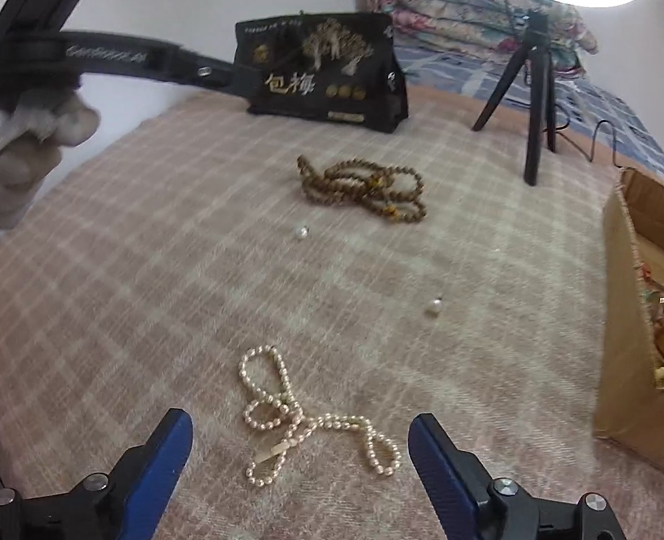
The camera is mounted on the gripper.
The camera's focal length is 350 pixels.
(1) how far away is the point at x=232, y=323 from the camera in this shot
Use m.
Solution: Approx. 0.205 metres.
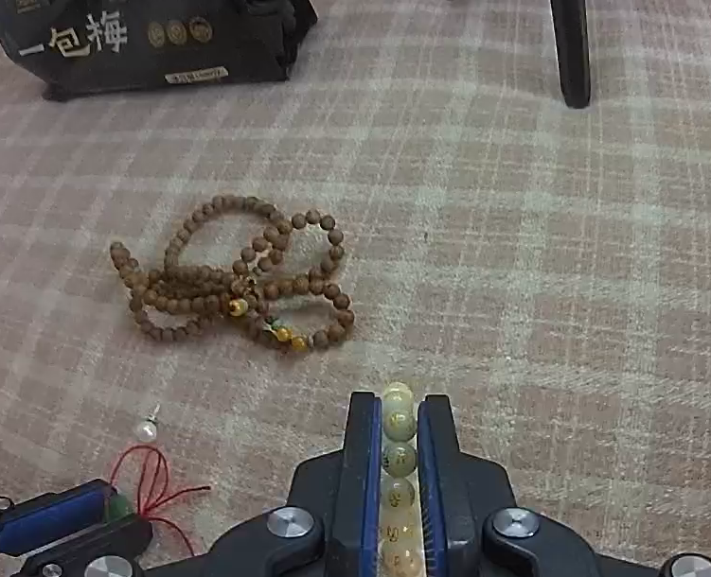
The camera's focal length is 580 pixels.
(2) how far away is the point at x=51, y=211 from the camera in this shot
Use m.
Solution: Approx. 0.324 metres.
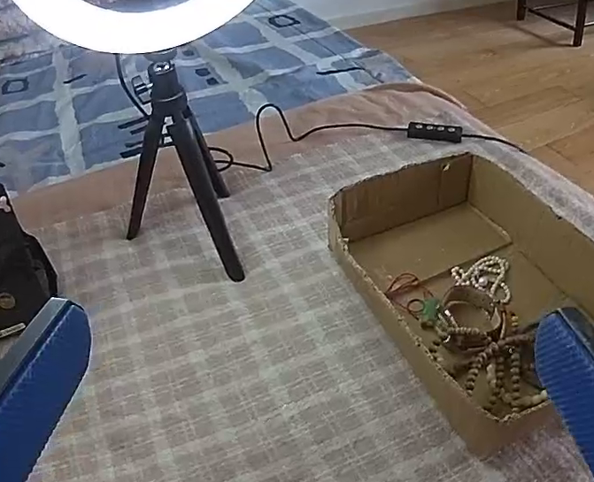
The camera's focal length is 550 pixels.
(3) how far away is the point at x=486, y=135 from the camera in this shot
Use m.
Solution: Approx. 0.642 metres.
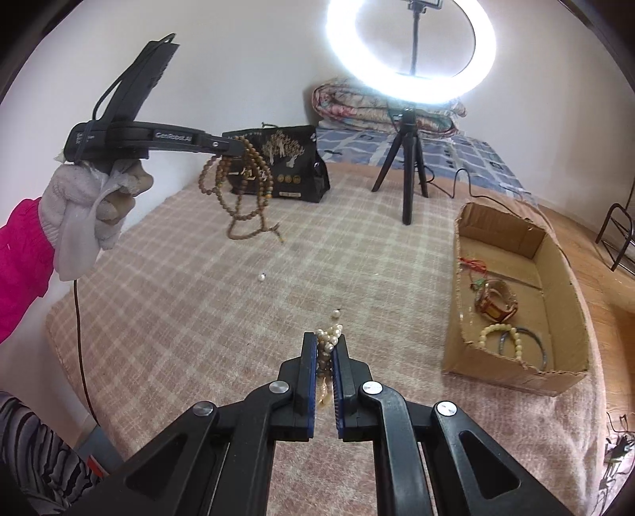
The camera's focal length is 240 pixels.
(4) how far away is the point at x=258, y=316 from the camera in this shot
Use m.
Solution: Approx. 0.269 metres.
